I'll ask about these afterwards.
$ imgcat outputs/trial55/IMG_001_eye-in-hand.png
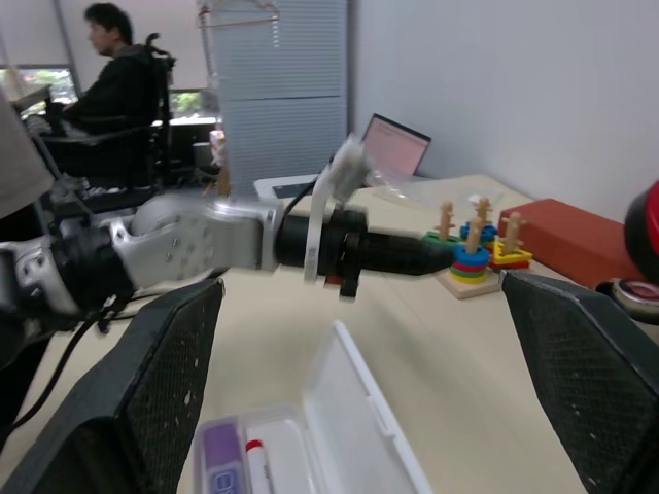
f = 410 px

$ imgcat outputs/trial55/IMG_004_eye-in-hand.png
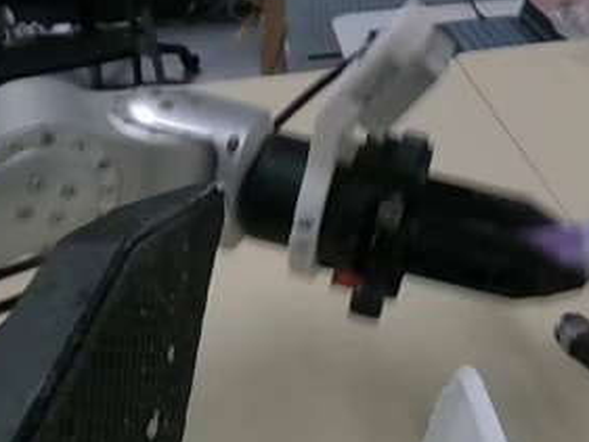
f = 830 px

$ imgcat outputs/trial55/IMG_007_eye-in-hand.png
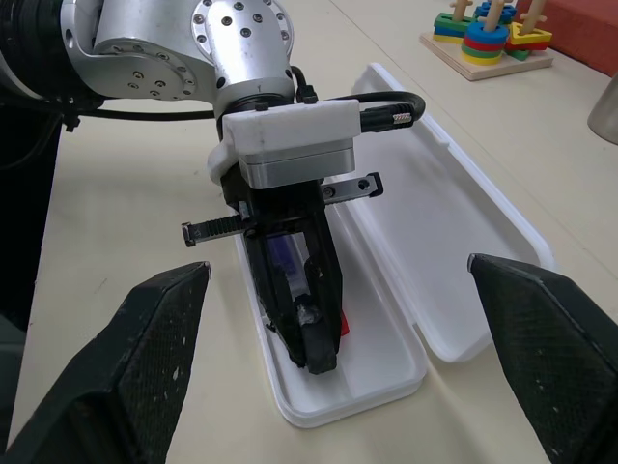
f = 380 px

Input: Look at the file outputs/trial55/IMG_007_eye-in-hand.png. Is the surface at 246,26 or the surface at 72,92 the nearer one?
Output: surface at 246,26
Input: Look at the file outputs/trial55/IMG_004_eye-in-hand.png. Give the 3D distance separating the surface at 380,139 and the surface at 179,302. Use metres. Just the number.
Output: 0.229
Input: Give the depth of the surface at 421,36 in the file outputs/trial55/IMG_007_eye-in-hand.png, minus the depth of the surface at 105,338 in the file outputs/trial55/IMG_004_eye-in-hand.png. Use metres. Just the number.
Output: 0.450
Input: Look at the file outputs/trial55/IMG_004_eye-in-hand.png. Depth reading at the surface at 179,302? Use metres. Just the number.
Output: 0.092
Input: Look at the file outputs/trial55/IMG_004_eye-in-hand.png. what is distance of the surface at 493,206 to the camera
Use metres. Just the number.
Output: 0.328
